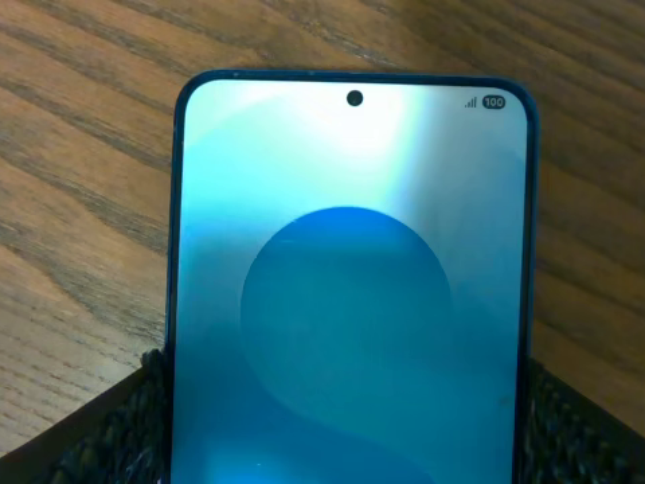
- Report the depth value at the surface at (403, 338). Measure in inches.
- 3.5 inches
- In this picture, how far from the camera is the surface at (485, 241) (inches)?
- 3.5 inches
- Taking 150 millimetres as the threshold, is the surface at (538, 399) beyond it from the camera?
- No
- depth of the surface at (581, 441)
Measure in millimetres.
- 73 millimetres
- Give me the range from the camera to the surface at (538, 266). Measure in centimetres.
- 9.7 centimetres
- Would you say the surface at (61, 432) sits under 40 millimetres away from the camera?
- No
